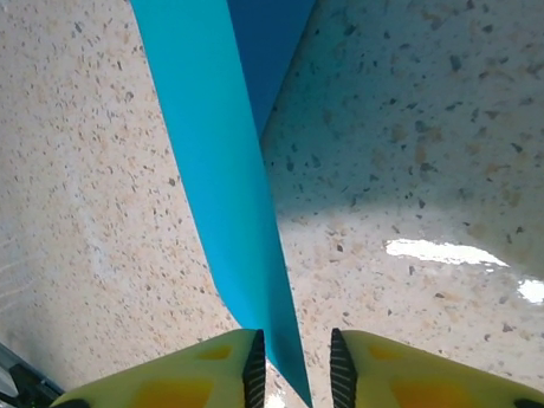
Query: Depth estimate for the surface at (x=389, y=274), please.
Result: roughly 12.3 centimeters
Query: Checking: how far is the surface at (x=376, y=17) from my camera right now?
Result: roughly 9.9 centimeters
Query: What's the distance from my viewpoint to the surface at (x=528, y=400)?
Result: roughly 6.1 centimeters
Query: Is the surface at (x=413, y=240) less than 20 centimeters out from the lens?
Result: yes
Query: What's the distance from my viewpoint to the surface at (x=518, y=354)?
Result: roughly 10.6 centimeters
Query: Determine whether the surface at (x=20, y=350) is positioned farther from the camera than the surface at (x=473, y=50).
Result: yes
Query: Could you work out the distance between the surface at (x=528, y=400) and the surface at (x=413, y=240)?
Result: roughly 5.6 centimeters
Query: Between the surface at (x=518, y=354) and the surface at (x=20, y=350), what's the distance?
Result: roughly 49.7 centimeters
